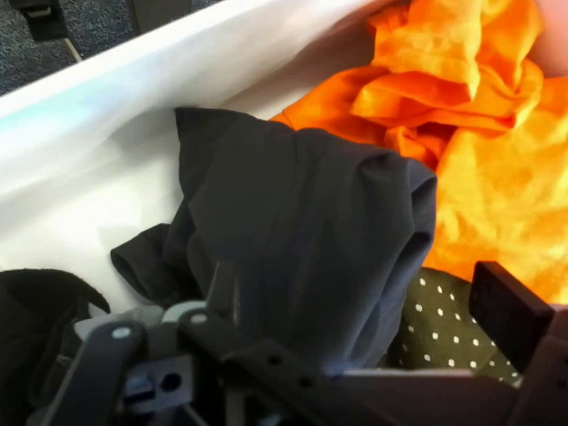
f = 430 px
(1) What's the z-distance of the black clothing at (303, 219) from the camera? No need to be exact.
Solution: 201mm
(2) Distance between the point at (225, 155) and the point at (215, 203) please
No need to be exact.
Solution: 31mm
